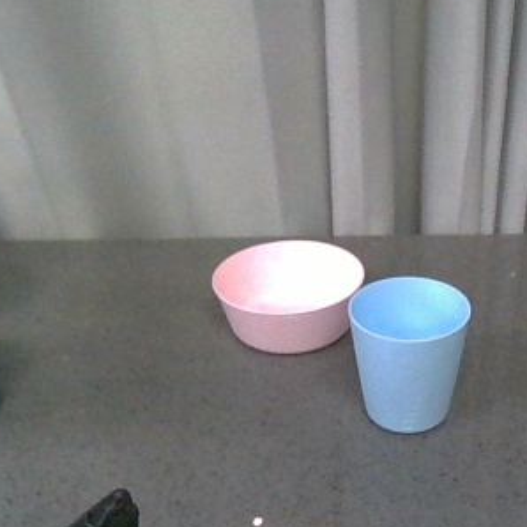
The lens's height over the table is 30.6 cm.
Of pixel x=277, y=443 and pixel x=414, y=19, pixel x=414, y=19 is higher.
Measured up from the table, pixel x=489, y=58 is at 17.3 cm.
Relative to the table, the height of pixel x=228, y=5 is 21.8 cm.
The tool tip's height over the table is 23.1 cm.
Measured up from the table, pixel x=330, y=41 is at 18.9 cm.
